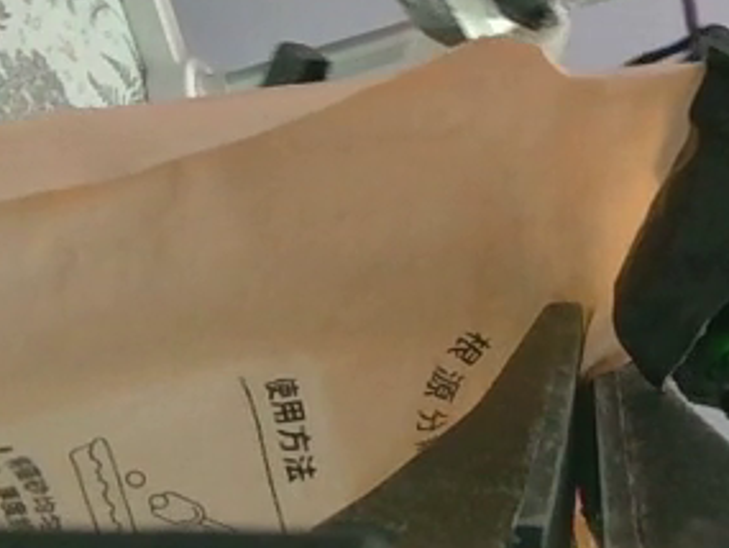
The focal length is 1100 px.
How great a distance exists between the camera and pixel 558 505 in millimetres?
83

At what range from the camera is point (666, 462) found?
0.086 m

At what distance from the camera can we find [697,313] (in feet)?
1.206

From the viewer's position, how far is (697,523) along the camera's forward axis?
2.92 inches

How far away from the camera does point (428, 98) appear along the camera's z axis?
0.142 metres

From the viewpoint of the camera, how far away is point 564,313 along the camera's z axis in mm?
132

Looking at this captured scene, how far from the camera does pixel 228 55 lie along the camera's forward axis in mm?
819

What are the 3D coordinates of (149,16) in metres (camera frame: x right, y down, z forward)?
(-0.129, -0.160, 0.711)

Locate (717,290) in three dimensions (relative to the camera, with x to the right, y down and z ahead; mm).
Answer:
(120, 6, 362)

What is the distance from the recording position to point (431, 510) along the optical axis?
80 millimetres

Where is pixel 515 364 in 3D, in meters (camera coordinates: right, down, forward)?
(0.016, 0.009, 0.113)

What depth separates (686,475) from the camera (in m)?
0.084
